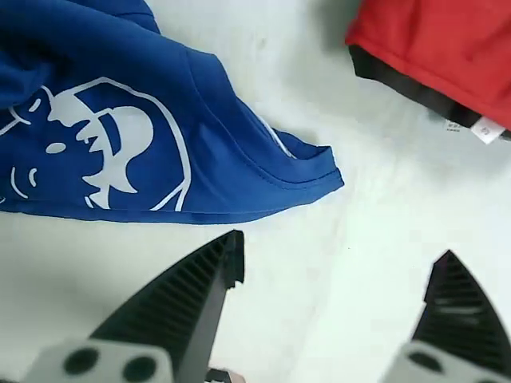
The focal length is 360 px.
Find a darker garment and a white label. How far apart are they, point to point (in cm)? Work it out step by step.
Darker garment: at (399, 84), depth: about 19.7 cm
White label: at (483, 128), depth: about 20.3 cm
Gap across the image: about 5.4 cm
Depth gap = 20.3 - 19.7 = 0.6 cm
Distance = sqrt(gap across the image^2 + depth gap^2) = sqrt(5.4^2 + 0.6^2) = 5.4 cm
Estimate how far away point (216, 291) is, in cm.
10.8
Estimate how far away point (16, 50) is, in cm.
21.6
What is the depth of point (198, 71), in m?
0.19
